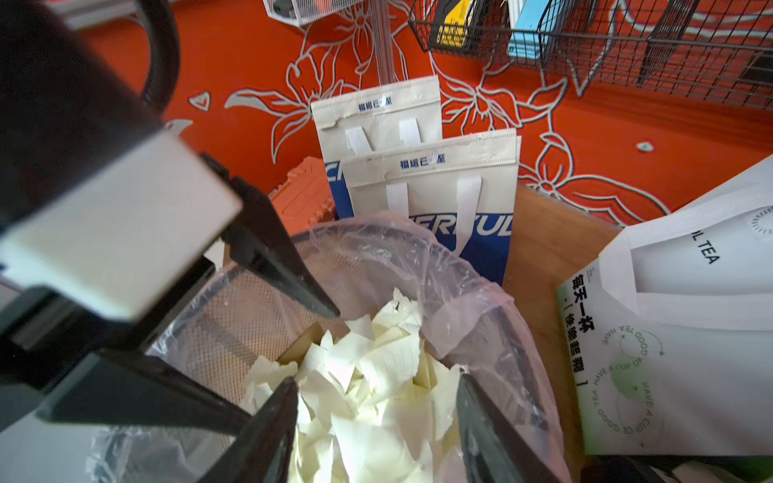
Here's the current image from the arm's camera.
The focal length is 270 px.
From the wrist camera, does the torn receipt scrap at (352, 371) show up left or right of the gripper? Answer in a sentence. The side of the gripper that the torn receipt scrap at (352, 371) is on is the left.
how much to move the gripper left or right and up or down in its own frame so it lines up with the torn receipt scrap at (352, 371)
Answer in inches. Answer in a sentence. To line the gripper up with the torn receipt scrap at (352, 371) in its own frame, it should move 1.0in to the left and 5.3in down.
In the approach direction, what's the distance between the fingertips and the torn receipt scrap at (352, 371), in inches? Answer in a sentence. Along the gripper's pointing direction, the torn receipt scrap at (352, 371) lies ahead of the fingertips by 4.5in.
